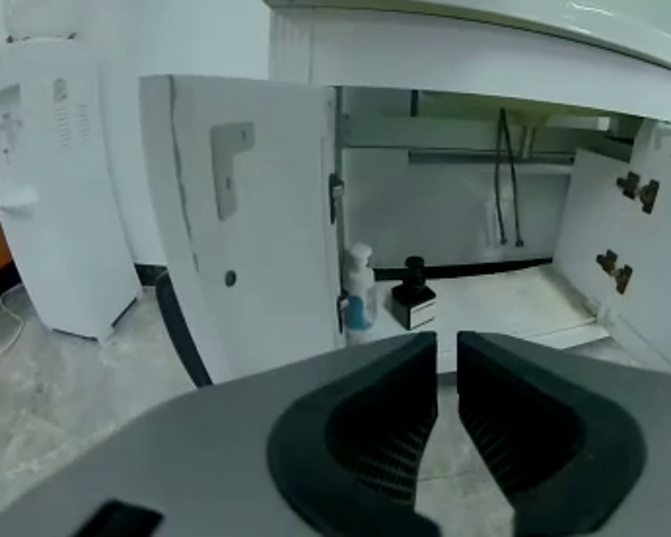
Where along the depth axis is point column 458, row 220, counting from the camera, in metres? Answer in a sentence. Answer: The z-distance from the camera to point column 458, row 220 is 0.846 metres.
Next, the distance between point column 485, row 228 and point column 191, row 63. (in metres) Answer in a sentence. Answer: The estimated distance from point column 191, row 63 to point column 485, row 228 is 1.020 metres.
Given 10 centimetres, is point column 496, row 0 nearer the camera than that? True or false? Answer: false
